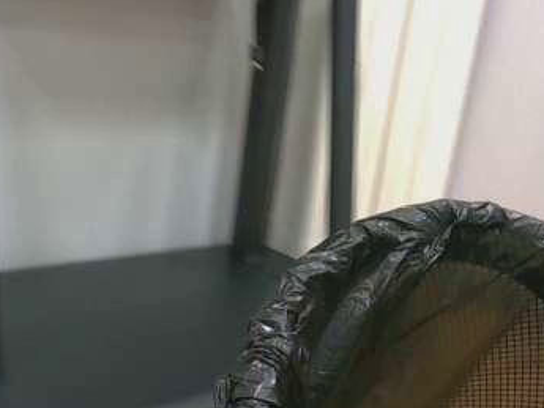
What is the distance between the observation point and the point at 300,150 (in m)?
1.090

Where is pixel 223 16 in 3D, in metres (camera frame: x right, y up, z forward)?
(-0.082, 0.302, 1.050)

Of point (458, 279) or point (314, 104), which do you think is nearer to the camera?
point (458, 279)

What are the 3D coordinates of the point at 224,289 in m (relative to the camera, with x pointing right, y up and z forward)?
(-0.071, -0.129, 0.923)

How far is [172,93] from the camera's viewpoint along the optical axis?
1022 millimetres

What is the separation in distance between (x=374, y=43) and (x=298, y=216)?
12.18 inches

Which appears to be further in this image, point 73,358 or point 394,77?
point 394,77

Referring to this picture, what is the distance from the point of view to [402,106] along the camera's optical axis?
1.165 metres

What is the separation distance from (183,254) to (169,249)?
51mm

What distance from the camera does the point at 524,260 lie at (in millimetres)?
264

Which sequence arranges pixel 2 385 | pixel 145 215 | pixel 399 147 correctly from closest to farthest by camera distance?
1. pixel 2 385
2. pixel 145 215
3. pixel 399 147

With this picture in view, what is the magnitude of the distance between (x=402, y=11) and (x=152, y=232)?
1.843 ft

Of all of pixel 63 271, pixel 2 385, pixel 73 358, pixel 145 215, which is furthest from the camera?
pixel 145 215

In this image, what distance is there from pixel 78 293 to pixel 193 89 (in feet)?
1.327

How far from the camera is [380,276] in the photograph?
233 mm

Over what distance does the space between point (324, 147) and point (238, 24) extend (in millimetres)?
249

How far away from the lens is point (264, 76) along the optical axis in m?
0.993

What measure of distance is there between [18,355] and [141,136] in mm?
460

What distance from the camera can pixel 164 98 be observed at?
1.014 meters

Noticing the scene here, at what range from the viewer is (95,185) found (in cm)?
96.9

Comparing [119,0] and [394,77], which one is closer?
[119,0]

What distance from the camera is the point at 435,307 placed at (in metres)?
0.272

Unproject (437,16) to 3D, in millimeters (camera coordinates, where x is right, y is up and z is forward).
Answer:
(285, 323, 1159)
